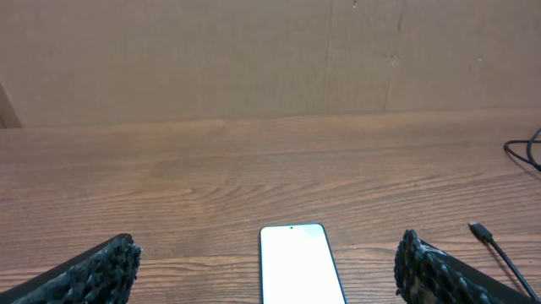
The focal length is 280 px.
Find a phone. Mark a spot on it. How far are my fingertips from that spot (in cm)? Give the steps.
Where the fingertips would meet: pixel (268, 249), depth: about 9.5 cm
Phone: pixel (299, 274), depth: about 27.0 cm
Ahead = object depth - fingertip depth = 27.0 - 9.5 = 17.5 cm
Right of the fingertips: about 2.9 cm
Down from the fingertips: about 8.6 cm
Straight-line distance = sqrt(ahead^2 + right^2 + down^2) = sqrt(17.5^2 + 2.9^2 + 8.6^2) = 19.7 cm
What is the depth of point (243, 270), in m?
0.284
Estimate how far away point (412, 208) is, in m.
0.359
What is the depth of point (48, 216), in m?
0.358
